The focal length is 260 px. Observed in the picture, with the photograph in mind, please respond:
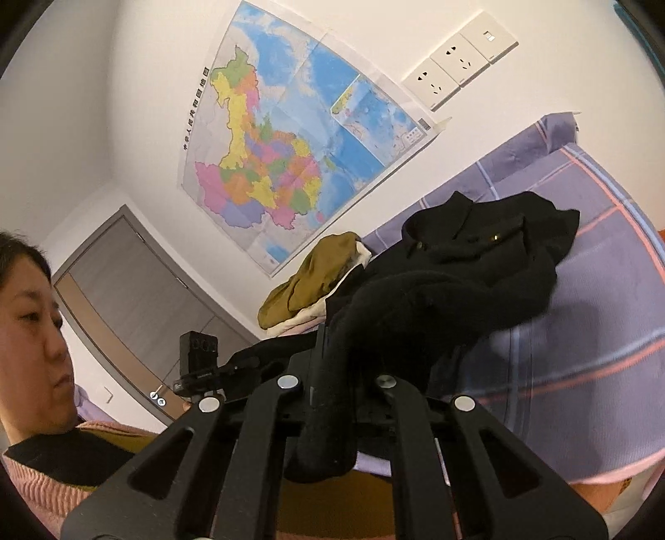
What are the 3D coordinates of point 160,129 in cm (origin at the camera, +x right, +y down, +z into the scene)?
(-75.9, -60.9, 80.3)

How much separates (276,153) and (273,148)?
0.016 m

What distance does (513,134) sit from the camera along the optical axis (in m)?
0.358

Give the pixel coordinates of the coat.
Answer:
(469,265)

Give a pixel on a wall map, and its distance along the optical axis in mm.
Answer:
(291, 150), 641 mm

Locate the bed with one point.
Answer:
[590, 352]

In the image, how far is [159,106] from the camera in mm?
706

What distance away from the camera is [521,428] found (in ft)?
0.400

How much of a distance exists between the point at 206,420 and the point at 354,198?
655 mm

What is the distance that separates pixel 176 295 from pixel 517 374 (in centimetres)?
193.3

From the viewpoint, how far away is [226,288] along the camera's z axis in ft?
5.159

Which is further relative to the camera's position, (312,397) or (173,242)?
(173,242)

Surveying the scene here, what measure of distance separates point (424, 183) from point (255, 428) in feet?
1.922

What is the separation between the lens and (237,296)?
5.199ft

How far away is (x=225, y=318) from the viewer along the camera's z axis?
172.5cm

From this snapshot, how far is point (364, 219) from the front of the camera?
69.8 cm

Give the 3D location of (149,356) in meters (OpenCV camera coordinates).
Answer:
(-1.278, 0.607, 1.359)

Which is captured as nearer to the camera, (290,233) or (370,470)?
(370,470)

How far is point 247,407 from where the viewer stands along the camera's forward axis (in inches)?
2.79

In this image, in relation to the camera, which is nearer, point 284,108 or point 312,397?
point 312,397
